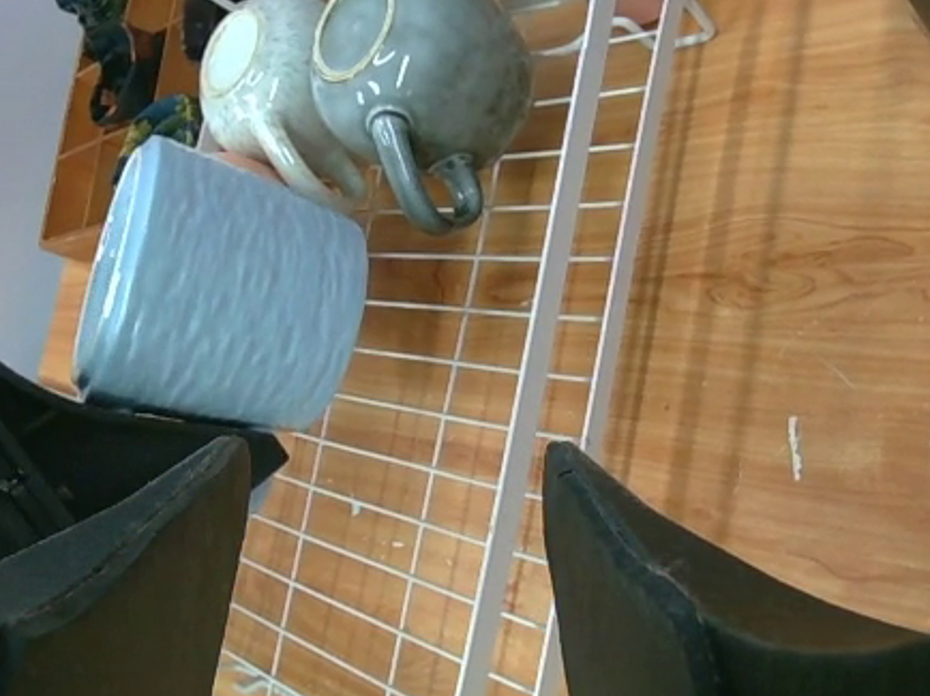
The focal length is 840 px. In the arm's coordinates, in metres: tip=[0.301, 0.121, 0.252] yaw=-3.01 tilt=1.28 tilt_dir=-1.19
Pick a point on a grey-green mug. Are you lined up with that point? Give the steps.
Grey-green mug: at (425, 58)
Going straight down, the gripper lands at: (805, 555)
Error right in the picture ≈ -0.090 m
Error up in the picture ≈ 0.203 m
Picture right, in the arm's axes = (cos(yaw), sin(yaw)) = (cos(-3.01), sin(-3.01)) = (-0.991, -0.131)
Picture up, in the arm's axes = (-sin(yaw), cos(yaw)) = (0.131, -0.991)
Move = error right × picture right + error up × picture up = -0.090 × (-0.991, -0.131) + 0.203 × (0.131, -0.991) = (0.116, -0.189) m
New position = tip + move = (0.301, 0.121) + (0.116, -0.189) = (0.417, -0.068) m
Distance to move = √(0.116² + (-0.189)²) = 0.222 m
Lined up (within 0.02 m)? 0.222 ≥ 0.02, so no
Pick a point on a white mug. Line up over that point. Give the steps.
White mug: at (264, 80)
Going straight down, the gripper lands at: (805, 555)
Error right in the picture ≈ -0.191 m
Error up in the picture ≈ 0.236 m
Picture right, in the arm's axes = (cos(yaw), sin(yaw)) = (cos(-3.01), sin(-3.01)) = (-0.991, -0.131)
Picture up, in the arm's axes = (-sin(yaw), cos(yaw)) = (0.131, -0.991)
Move = error right × picture right + error up × picture up = -0.191 × (-0.991, -0.131) + 0.236 × (0.131, -0.991) = (0.220, -0.209) m
New position = tip + move = (0.301, 0.121) + (0.220, -0.209) = (0.521, -0.088) m
Distance to move = √(0.220² + (-0.209)²) = 0.303 m
Already lined up (within 0.02 m)? 0.303 ≥ 0.02, so no
